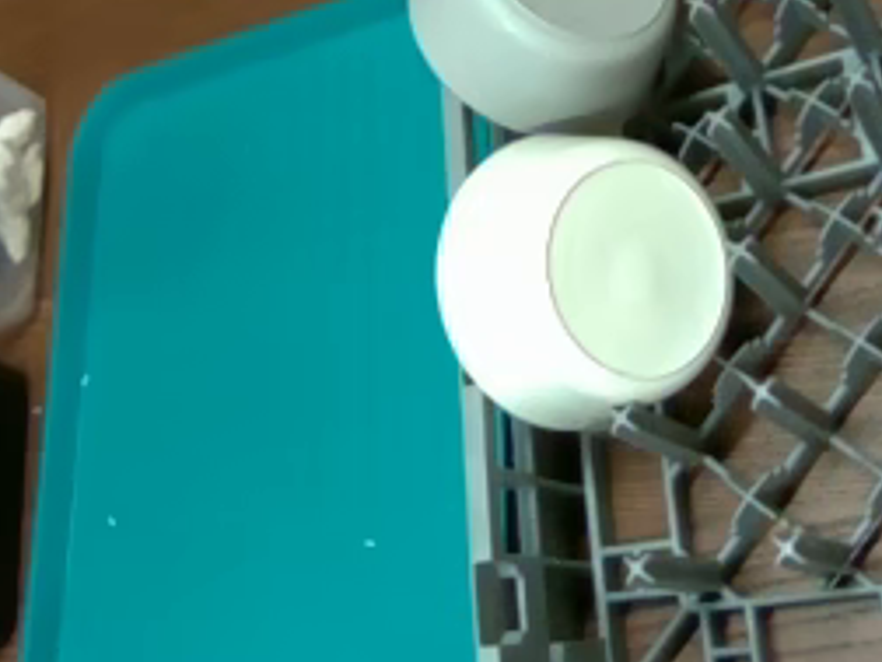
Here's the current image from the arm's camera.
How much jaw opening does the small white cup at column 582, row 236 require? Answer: 11.0 centimeters
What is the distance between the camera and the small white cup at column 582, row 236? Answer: 40.9 centimeters
